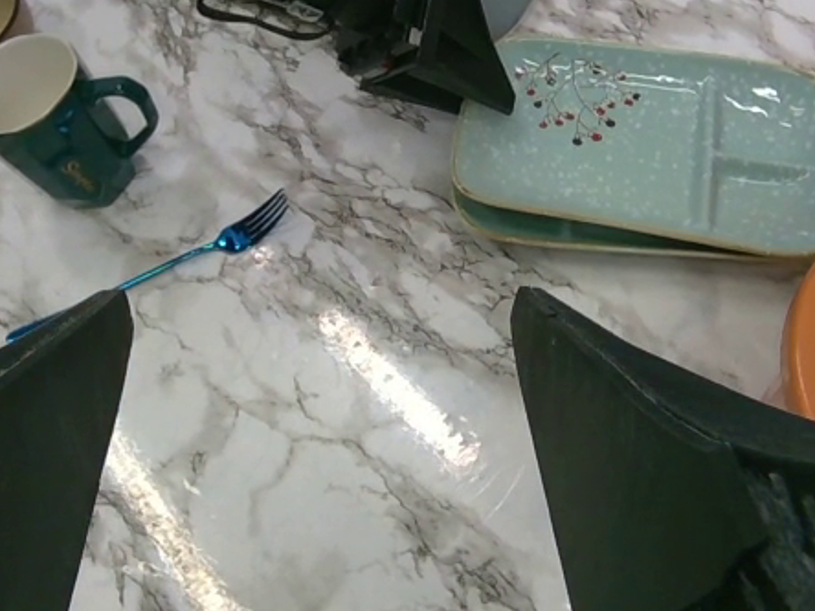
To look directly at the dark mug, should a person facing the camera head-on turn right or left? Right
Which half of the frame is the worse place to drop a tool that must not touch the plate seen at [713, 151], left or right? Right
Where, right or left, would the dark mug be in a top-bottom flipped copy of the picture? Left
